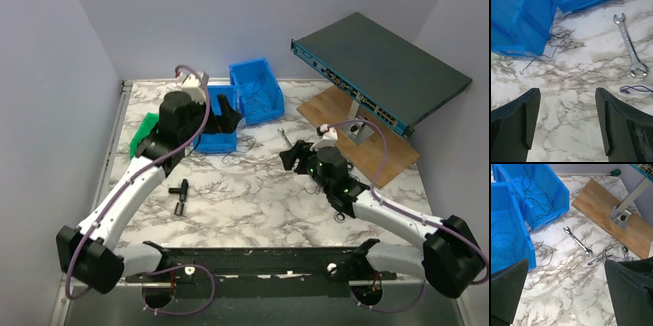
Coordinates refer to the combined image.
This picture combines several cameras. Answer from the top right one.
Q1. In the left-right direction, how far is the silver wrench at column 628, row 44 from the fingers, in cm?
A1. 11.4 cm to the right

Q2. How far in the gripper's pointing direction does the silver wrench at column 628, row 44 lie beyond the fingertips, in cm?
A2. 14.4 cm

